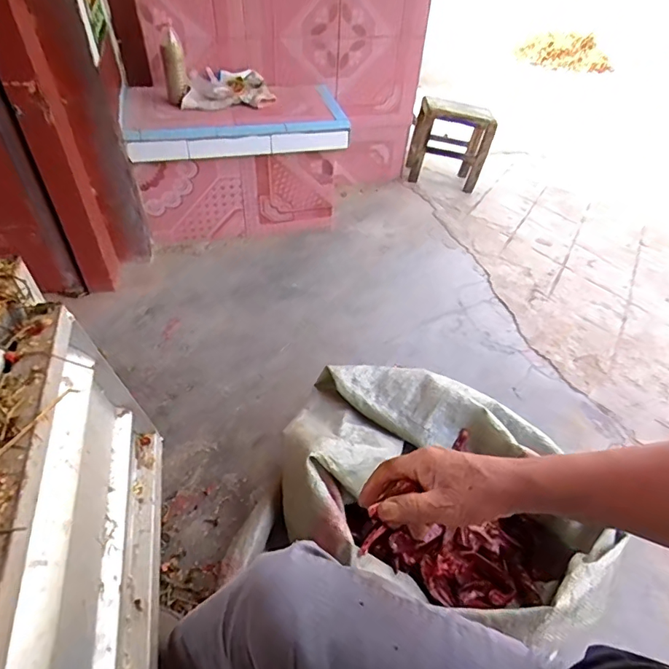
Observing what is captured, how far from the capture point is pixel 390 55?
150.3cm

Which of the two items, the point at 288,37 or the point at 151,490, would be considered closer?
the point at 151,490

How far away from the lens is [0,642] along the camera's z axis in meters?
0.308

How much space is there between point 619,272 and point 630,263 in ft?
0.305

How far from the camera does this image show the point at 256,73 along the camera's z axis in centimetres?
147.2

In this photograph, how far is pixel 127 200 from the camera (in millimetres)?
1349

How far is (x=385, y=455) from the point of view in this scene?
0.847 m

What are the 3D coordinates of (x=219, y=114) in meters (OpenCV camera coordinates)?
(-0.339, -0.651, 1.393)

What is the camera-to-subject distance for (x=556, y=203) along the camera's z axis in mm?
2052

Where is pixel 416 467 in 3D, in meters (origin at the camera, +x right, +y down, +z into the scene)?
(0.075, 0.122, 0.432)

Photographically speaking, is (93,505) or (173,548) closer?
(93,505)

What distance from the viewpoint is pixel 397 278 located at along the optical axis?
1566mm

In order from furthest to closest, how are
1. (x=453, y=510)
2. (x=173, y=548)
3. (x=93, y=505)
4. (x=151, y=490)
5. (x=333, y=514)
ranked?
1. (x=173, y=548)
2. (x=333, y=514)
3. (x=151, y=490)
4. (x=93, y=505)
5. (x=453, y=510)

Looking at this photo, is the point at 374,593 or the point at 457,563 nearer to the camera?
the point at 374,593

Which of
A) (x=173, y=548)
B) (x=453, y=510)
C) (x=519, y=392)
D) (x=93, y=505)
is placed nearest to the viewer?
(x=453, y=510)

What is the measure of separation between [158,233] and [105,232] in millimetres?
173

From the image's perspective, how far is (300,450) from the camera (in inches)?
31.52

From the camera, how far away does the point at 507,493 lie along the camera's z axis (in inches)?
15.70

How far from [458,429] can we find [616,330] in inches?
35.26

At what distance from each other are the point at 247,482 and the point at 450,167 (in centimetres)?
146.8

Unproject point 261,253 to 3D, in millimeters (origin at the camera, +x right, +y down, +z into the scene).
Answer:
(-246, -273, 1597)

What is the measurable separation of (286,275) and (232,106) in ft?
1.762

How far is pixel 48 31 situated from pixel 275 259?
82.2 cm
